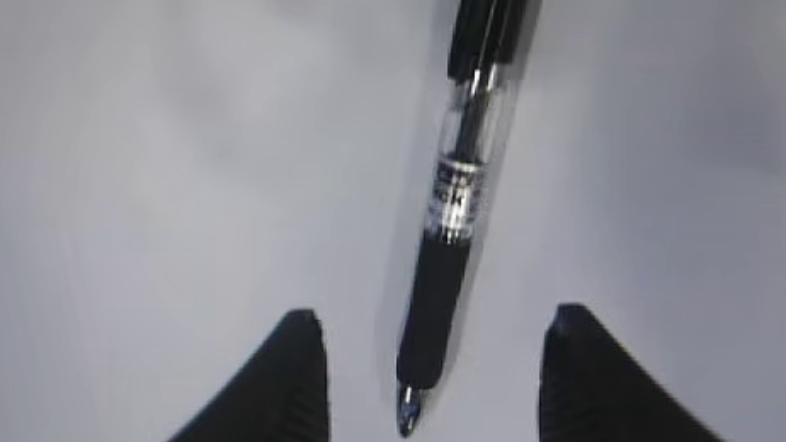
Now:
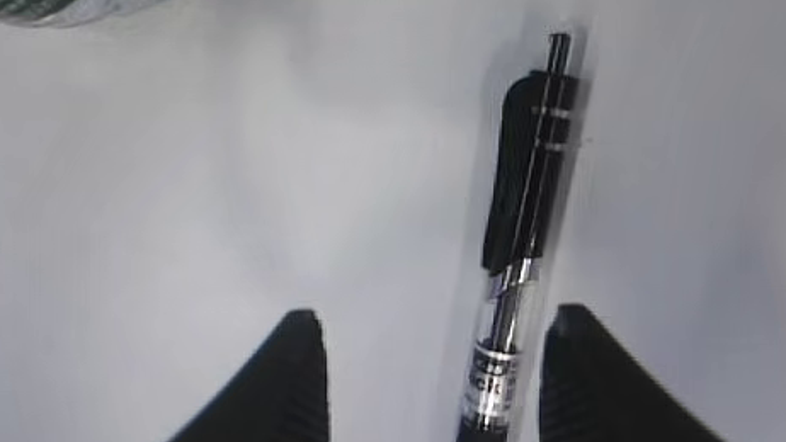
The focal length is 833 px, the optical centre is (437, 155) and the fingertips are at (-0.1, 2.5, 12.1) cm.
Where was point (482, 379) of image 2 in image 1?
[446, 191]
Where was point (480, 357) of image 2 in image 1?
[444, 169]
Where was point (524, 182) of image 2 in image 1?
out of view
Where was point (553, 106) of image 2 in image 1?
out of view
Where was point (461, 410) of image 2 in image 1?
[424, 223]
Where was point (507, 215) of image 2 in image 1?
[476, 18]
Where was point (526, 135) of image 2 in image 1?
out of view
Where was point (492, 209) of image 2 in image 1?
[460, 11]
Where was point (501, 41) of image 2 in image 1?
out of view
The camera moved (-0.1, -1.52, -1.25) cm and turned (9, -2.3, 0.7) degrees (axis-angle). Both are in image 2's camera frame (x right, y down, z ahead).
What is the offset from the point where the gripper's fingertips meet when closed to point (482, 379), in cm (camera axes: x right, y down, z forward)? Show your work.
Same point in image 1: (446, 191)
Lens distortion: small
Corrected for the turn = (446, 191) rotated by (-9, 2.3, -0.7) degrees = (481, 324)
Shift in y = 324 - 379 = -55 px
Pixels from centre = 324 - 155 = 169 px
Depth = (focal length * move down - pixels from centre * move ahead) / shift = (833 * (-1.52) - 169 * (-1.25)) / (-55) = (-1266.16 - (-211.25)) / (-55) = -1054.91 / (-55) = 19.2 cm
Right of the camera = (x - centre x) * depth / focal length = (482 - 437) * 19.2 / 833 = 1.0 cm
Down from the camera = (y - centre y) * depth / focal length = (379 - 155) * 19.2 / 833 = 5.2 cm
Offset = (right, down, depth) - fingertips = (1.0, 5.2, 19.2) - (-0.1, 2.5, 12.1) = (1.1, 2.7, 7.1) cm
Between the fingers? no
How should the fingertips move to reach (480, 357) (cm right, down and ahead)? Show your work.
Same point in image 1: (444, 169)
Lens distortion: small
Corrected for the turn = (444, 169) rotated by (-9, 2.3, -0.7) degrees = (479, 301)
Shift in y = 301 - 357 = -56 px
Pixels from centre = 301 - 155 = 146 px
Depth = (focal length * move down - pixels from centre * move ahead) / shift = (833 * (-1.52) - 146 * (-1.25)) / (-56) = (-1266.16 - (-182.5)) / (-56) = -1083.66 / (-56) = 19.4 cm
Right of the camera = (x - centre x) * depth / focal length = (480 - 437) * 19.4 / 833 = 1.0 cm
Down from the camera = (y - centre y) * depth / focal length = (357 - 155) * 19.4 / 833 = 4.7 cm
Offset = (right, down, depth) - fingertips = (1.0, 4.7, 19.4) - (-0.1, 2.5, 12.1) = (1.1, 2.2, 7.3) cm
Between the fingers? no
